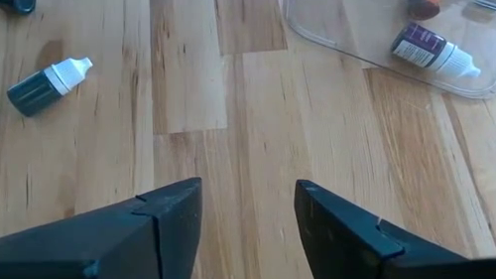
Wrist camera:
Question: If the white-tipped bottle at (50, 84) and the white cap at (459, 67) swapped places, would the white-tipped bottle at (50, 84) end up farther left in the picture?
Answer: no

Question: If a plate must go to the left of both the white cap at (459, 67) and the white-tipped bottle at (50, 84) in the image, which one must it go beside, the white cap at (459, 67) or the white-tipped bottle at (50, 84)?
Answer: the white-tipped bottle

